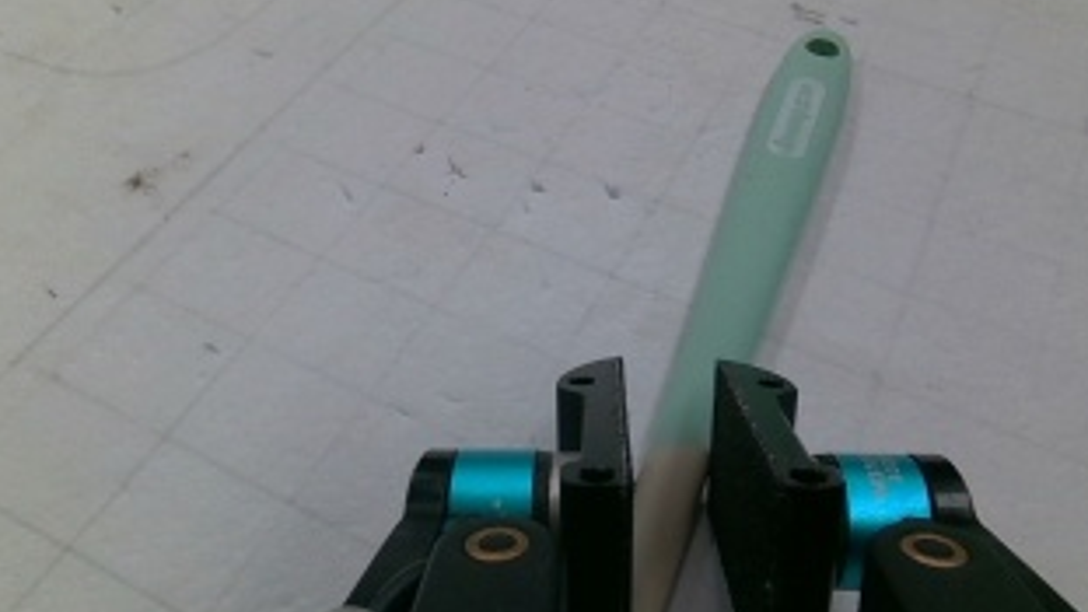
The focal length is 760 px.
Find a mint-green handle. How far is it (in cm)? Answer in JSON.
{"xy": [802, 106], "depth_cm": 15.2}
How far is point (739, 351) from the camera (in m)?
0.111
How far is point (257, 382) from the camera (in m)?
0.120
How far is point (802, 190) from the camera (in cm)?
14.1
